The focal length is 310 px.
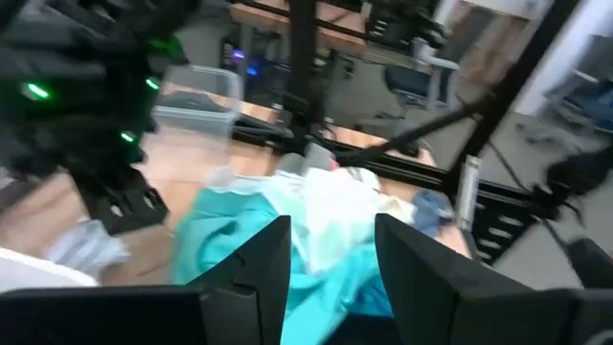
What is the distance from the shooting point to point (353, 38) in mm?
1863

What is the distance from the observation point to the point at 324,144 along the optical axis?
0.709 meters

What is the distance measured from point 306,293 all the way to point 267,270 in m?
0.318

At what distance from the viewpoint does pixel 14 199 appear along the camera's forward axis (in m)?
0.428

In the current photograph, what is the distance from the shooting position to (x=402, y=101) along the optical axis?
2460 millimetres

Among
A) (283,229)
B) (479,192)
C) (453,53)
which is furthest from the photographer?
(453,53)

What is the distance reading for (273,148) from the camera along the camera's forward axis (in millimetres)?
687

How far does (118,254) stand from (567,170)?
2.792 ft

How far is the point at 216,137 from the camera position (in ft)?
1.600

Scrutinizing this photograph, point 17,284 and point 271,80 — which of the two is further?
point 271,80

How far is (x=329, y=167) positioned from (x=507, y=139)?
3.434 m

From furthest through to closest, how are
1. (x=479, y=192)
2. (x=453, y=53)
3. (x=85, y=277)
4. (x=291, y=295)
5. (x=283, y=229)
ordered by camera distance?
(x=453, y=53) → (x=479, y=192) → (x=291, y=295) → (x=85, y=277) → (x=283, y=229)

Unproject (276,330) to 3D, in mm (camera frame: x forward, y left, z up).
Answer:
(78, 8, -39)

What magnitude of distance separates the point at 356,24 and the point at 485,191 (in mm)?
1741

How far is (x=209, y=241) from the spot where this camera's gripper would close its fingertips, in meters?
0.289

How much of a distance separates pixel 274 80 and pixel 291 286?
7.983 feet

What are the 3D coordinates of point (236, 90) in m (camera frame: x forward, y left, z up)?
(0.568, 0.133, 0.156)

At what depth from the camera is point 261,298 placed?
62mm

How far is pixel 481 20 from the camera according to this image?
7.091 feet

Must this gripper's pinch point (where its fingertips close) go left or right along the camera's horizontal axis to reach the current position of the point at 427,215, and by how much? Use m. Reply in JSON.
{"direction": "right", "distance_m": 0.213}

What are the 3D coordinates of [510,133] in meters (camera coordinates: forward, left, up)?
(3.476, -2.287, 0.472)

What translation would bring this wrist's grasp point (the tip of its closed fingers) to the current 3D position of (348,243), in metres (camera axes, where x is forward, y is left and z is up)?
(0.311, -0.043, -0.073)

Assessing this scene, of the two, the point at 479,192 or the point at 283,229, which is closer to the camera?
the point at 283,229

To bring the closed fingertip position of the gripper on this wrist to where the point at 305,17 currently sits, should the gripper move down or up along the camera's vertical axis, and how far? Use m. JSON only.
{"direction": "up", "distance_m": 0.285}

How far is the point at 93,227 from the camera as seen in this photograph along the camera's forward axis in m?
0.351

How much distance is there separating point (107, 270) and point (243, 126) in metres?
0.403

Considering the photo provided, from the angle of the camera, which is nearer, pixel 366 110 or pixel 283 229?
pixel 283 229
